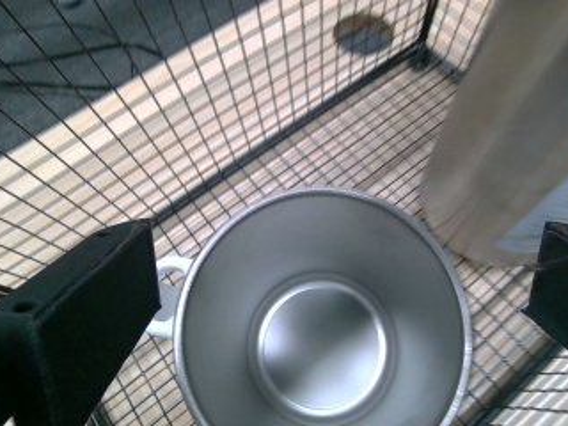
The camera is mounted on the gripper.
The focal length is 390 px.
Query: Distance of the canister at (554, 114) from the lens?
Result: 11 centimetres
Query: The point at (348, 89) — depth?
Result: 28 centimetres
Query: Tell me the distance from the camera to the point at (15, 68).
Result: 124 centimetres
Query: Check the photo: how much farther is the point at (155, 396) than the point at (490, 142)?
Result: 7 centimetres
